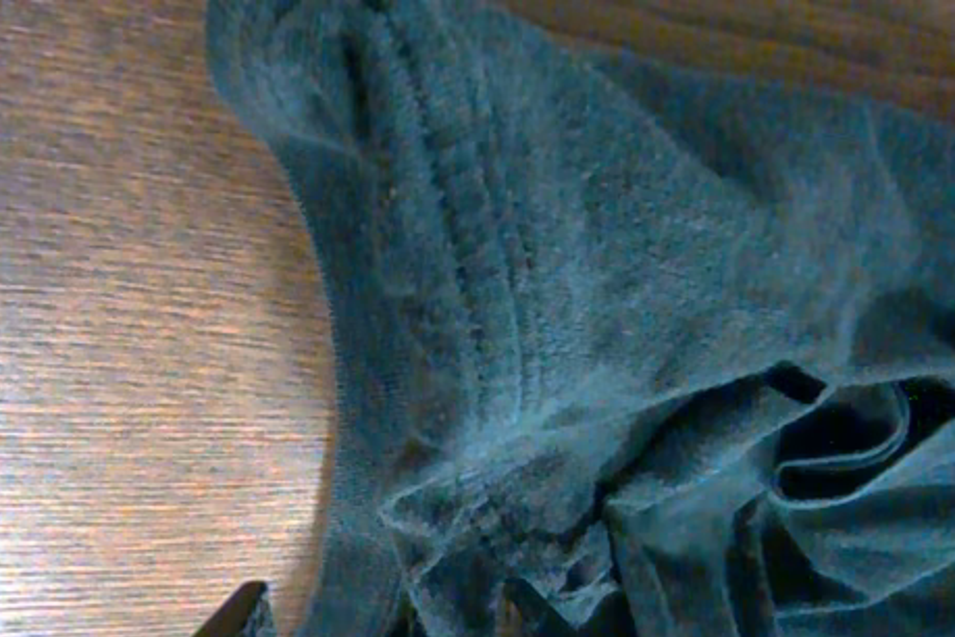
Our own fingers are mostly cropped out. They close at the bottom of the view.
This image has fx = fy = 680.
**Operator question: is the ribbed hem near (465, 271) on the right of the gripper? Reply YES or NO.**
YES

**What is the depth gap between the gripper fingertips and the ribbed hem near (465, 271), along the approach direction only? Measure in inches. Round it.**
1 inch

**quick one: wrist camera frame, up or down for the fingers to point at the ribbed hem near (465, 271)**
Up

